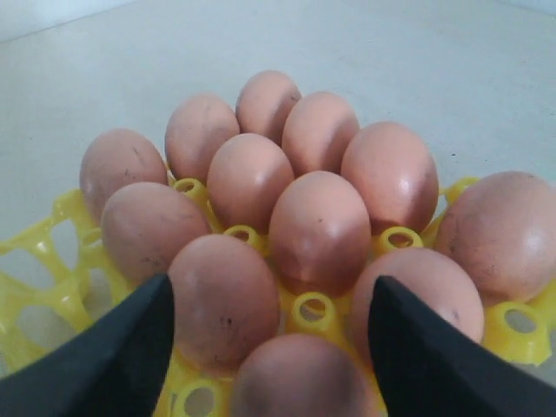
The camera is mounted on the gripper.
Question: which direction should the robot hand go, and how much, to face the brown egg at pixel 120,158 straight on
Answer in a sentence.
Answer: Jog 7.3 cm to the left and 1.4 cm up.

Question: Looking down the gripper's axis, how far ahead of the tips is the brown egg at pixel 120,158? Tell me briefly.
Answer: The brown egg at pixel 120,158: 9.8 cm.

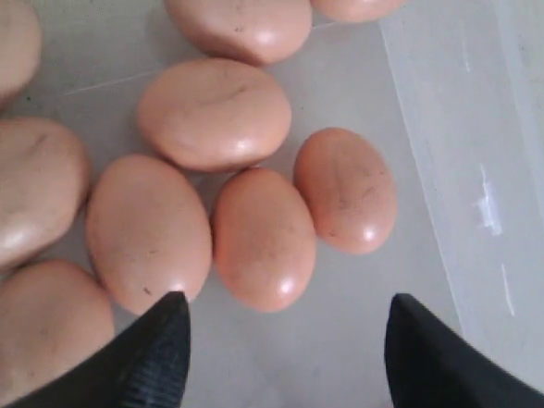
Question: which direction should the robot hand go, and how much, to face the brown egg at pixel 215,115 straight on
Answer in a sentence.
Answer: Jog 2.8 cm to the left and 4.3 cm up.

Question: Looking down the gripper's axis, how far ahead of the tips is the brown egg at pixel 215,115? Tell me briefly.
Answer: The brown egg at pixel 215,115: 6.6 cm.

